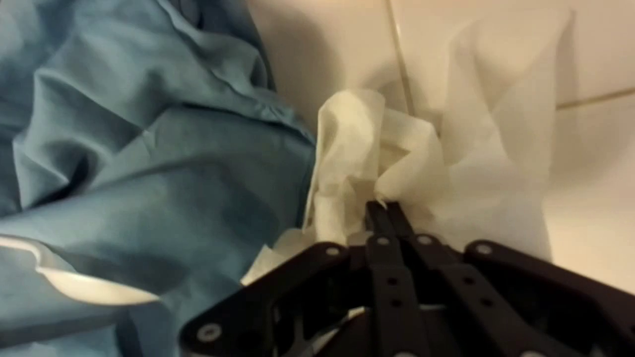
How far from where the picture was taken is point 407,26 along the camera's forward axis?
0.529ft

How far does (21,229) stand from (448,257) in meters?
0.171

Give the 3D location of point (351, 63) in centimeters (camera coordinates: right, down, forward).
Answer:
(1.5, -5.5, 16.9)

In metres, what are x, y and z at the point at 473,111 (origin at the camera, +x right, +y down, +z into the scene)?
(0.065, -0.030, 0.155)

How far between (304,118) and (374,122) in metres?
0.042

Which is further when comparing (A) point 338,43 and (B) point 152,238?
(A) point 338,43

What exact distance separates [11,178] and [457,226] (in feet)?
0.649

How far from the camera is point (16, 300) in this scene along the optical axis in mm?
164

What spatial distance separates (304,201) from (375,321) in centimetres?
9.1

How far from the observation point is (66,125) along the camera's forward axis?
144 mm

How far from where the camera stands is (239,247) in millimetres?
142

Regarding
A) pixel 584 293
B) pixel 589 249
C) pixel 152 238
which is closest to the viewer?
pixel 584 293

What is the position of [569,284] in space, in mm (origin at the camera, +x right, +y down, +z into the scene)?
(69, 29, 101)

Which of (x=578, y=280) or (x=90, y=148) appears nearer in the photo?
(x=578, y=280)

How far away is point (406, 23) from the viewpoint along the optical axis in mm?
161

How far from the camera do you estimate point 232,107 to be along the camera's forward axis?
0.148 m

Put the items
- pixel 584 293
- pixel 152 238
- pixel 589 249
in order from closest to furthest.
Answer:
pixel 584 293, pixel 152 238, pixel 589 249

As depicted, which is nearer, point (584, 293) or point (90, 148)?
point (584, 293)

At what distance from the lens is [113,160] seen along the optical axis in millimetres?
151

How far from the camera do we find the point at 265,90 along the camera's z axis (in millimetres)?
149

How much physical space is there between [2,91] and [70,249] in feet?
0.319

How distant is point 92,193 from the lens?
0.144 m
